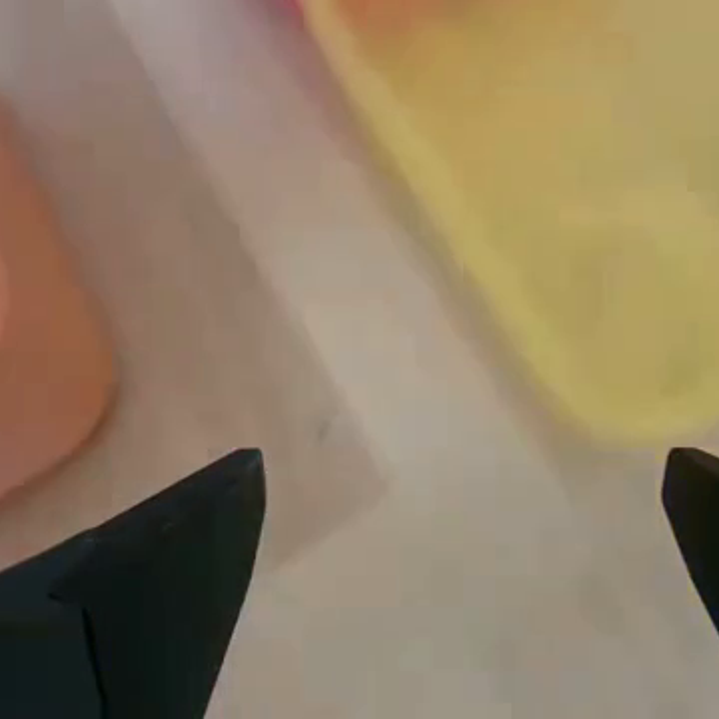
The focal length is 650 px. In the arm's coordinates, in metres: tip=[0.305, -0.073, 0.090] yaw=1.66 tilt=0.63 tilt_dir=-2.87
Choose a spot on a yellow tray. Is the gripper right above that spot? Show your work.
Yellow tray: at (676, 248)
Going straight down, the gripper lands at: (476, 502)
Gap right in the picture ≈ 0.069 m
Gap up in the picture ≈ 0.082 m
Picture right, in the arm's axes = (cos(yaw), sin(yaw)) = (cos(1.66), sin(1.66)) = (-0.089, 0.996)
Picture up, in the arm's axes = (-sin(yaw), cos(yaw)) = (-0.996, -0.089)
Move = gap right × picture right + gap up × picture up = 0.069 × (-0.089, 0.996) + 0.082 × (-0.996, -0.089) = (-0.088, 0.061) m
Target = tip + move = (0.305, -0.073) + (-0.088, 0.061) = (0.217, -0.012) m
Length of the move = √((-0.088)² + 0.061²) = 0.107 m
Lined up (within 0.02 m)? 0.107 ≥ 0.02, so no
